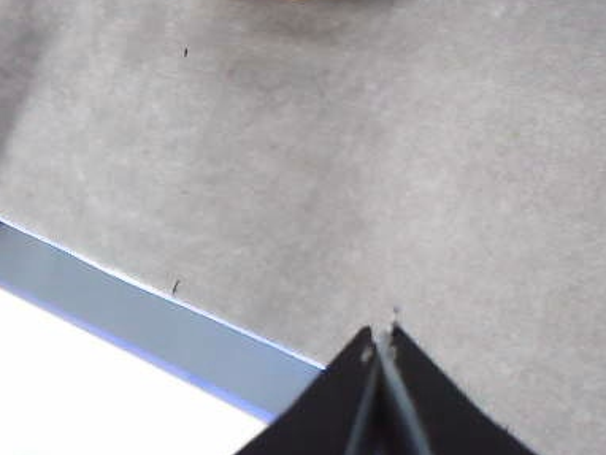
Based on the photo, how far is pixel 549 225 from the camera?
13.29 inches

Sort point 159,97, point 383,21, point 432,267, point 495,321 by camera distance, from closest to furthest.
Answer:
point 495,321 → point 432,267 → point 383,21 → point 159,97

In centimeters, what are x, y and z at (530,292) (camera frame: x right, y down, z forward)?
(10.9, 3.2, 33.6)

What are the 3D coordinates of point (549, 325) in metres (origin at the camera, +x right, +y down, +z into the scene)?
(0.116, 0.047, 0.329)

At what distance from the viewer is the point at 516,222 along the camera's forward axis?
0.346 metres

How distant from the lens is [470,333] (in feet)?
1.142

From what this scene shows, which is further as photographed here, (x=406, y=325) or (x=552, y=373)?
(x=406, y=325)

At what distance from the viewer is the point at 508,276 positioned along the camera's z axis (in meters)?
0.343

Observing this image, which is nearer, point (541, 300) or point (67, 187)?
point (541, 300)

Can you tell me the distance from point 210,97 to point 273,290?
13.8cm

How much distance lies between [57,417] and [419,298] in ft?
0.852

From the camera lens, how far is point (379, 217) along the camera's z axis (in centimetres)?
38.6

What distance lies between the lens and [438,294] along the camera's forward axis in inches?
14.18

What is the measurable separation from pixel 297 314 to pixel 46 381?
0.196 metres

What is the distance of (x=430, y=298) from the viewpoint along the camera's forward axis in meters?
0.362

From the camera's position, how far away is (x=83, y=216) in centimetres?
50.0

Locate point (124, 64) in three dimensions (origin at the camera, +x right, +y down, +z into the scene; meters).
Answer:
(-0.123, -0.113, 0.510)

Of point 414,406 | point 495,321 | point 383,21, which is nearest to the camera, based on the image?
point 414,406

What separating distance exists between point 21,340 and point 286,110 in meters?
0.247

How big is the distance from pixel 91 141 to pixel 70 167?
0.023m

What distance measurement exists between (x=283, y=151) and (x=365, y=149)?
0.179 ft

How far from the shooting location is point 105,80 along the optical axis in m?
0.517
